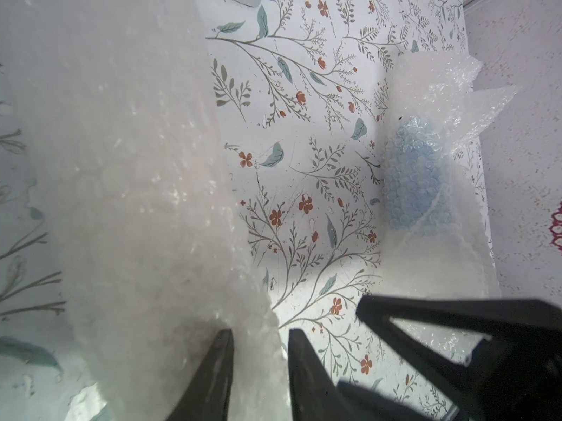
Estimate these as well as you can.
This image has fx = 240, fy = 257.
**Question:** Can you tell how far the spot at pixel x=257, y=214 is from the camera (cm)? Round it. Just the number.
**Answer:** 18

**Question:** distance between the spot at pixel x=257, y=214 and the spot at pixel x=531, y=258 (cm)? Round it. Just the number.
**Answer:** 68

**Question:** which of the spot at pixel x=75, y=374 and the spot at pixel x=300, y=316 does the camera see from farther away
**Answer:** spot at pixel x=300, y=316

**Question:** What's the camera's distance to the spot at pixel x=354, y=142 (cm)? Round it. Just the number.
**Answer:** 25

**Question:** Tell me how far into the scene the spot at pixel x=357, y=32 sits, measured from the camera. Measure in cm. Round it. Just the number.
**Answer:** 28

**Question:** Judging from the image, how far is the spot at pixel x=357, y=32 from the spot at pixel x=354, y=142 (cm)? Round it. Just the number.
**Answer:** 13

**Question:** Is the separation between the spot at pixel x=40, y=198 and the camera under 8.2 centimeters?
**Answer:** Nope.

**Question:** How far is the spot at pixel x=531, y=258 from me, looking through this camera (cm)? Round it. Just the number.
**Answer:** 55

